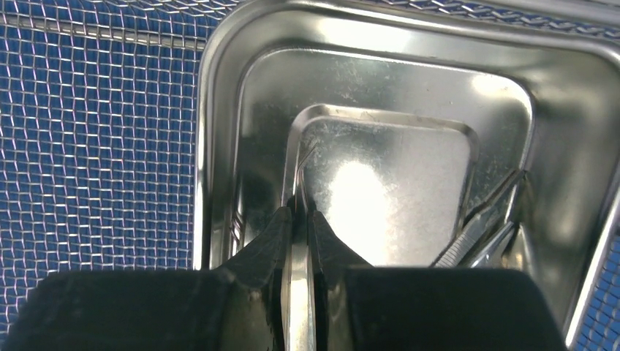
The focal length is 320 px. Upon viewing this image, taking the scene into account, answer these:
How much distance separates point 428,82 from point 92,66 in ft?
0.49

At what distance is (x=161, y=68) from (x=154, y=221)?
0.07m

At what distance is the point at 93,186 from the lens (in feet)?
0.48

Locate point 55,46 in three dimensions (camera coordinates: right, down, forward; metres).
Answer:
(-0.106, -0.056, 0.132)

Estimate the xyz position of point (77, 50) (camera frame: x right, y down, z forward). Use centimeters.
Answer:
(-9.7, -5.5, 13.3)

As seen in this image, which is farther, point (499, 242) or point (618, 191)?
point (499, 242)

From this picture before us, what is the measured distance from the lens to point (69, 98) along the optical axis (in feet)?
0.45

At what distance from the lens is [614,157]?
0.14 m

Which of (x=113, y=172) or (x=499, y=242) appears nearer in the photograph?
(x=113, y=172)

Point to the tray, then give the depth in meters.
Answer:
(395,161), 0.154 meters

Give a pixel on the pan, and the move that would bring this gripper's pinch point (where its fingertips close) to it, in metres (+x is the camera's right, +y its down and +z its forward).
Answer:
[220,110], offset (-0.034, -0.048, -0.013)

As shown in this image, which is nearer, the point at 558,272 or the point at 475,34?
the point at 475,34

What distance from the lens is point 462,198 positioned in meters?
0.16

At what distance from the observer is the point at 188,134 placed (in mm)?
146

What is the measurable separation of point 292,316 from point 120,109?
0.13 metres

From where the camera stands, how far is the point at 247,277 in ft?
0.24

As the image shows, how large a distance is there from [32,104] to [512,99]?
0.723ft

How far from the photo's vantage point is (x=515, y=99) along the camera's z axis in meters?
0.15

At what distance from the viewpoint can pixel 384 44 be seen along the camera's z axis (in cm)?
13.4
